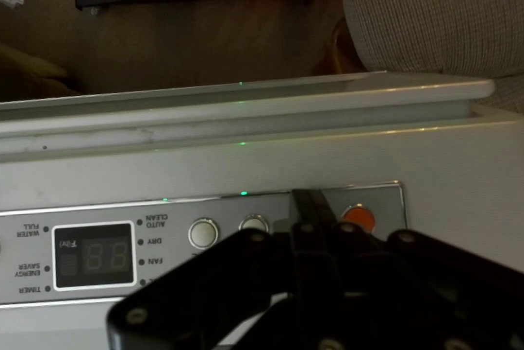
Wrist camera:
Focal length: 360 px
(1) When the orange button at (357, 214) is moved to the dark display at (92, 247), does it go right or left in the photo?
Solution: left
(2) Compared with the dark display at (92, 247), is the white button at (204, 229) on the right or the left in the picture?
Solution: right
(3) Is the dark display at (92, 247) less wide than 0.02 metres?
Solution: no
